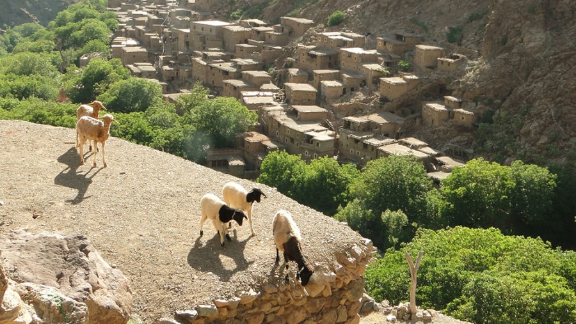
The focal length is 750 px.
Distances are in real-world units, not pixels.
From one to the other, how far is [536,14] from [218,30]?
66.8 feet

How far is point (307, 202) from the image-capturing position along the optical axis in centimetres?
3122

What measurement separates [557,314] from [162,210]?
31.9 ft

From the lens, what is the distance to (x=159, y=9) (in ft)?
203

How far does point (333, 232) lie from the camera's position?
11.3 m

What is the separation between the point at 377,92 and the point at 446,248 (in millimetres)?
18540

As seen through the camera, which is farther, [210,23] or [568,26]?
[210,23]

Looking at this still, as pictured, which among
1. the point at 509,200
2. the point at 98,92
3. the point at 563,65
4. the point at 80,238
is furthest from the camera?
the point at 98,92

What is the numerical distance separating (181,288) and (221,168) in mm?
24922

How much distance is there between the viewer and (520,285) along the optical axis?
17.4m

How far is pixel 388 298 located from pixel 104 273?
10.7 meters

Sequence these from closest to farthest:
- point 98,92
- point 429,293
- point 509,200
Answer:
1. point 429,293
2. point 509,200
3. point 98,92

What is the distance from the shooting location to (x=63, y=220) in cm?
1116

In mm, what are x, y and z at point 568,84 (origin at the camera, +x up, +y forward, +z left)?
(3623, 34938, -13098)

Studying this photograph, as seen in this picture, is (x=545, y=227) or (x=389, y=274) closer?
(x=389, y=274)

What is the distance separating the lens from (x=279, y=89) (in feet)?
137

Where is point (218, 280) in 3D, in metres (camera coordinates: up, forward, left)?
(-1.58, 9.94, 0.92)

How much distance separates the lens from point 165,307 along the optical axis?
376 inches

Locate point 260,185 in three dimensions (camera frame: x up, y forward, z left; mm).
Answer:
(-426, 13805, 503)

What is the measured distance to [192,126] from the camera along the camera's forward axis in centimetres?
3559

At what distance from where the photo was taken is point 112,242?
10680 mm

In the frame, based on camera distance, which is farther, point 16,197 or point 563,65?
point 563,65

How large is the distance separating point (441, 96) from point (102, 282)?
105ft
